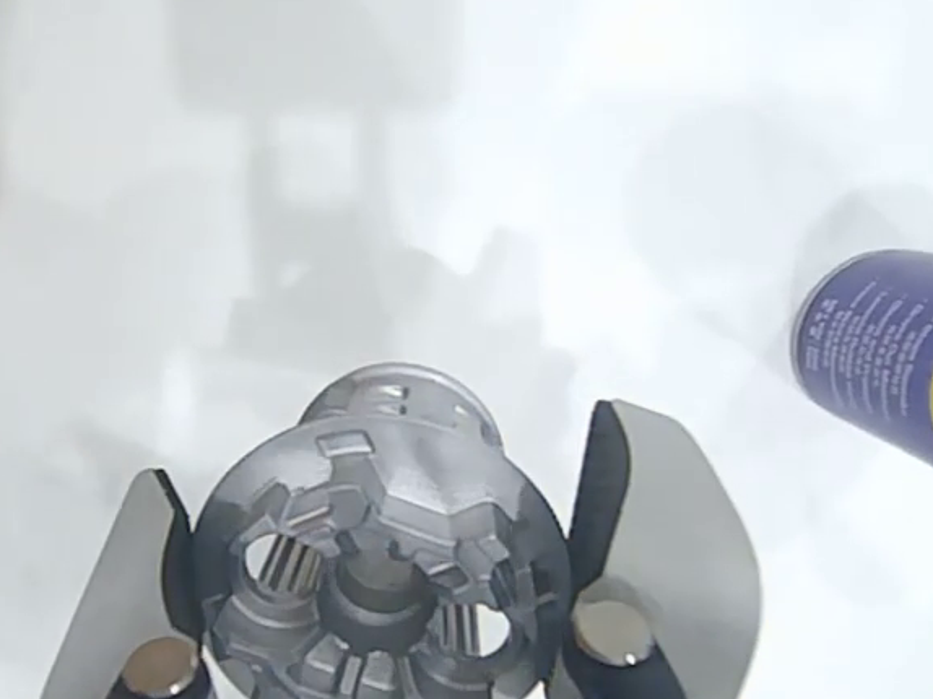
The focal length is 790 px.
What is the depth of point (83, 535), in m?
0.230
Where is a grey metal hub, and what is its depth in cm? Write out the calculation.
Position in the image: (379, 571)
Edges: (237, 686), (519, 472)
Span in pixels = sqrt((519 - 237)^2 + (686 - 472)^2) = 354 px
True span: about 5.3 cm
Distance = focal length * true span / span in pixels = 790 * 5.3 / 354 = 11.8 cm
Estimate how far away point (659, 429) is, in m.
0.115
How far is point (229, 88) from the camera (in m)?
0.189
